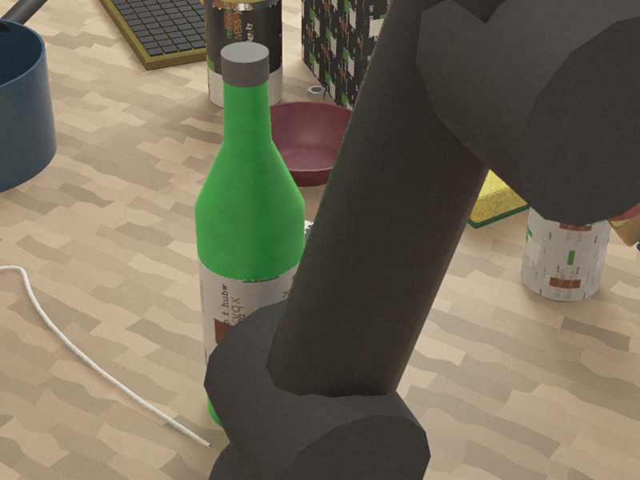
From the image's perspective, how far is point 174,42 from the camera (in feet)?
4.350

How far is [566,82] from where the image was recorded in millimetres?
451

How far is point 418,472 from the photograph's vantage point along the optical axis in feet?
2.152

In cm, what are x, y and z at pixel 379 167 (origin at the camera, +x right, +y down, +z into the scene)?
(3.2, -3.9, 55.7)

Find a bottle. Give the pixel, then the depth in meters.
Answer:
[246,206], 0.682 meters

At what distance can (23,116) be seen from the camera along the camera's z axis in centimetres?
104.8

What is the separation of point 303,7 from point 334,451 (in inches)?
30.98

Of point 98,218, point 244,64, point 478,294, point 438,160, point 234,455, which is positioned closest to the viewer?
point 438,160

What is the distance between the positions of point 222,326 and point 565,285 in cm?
33.5

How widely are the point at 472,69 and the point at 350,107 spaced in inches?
27.71

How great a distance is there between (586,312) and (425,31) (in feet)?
1.544

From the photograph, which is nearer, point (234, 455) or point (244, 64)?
point (244, 64)

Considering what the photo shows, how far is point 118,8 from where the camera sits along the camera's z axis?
4.635 ft

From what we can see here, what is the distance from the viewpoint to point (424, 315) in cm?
61.8

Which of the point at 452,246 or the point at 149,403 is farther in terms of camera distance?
the point at 149,403

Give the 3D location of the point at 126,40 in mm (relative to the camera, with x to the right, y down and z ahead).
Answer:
(-252, -261, 1360)

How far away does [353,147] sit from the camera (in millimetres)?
570

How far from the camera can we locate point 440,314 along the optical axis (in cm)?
91.6
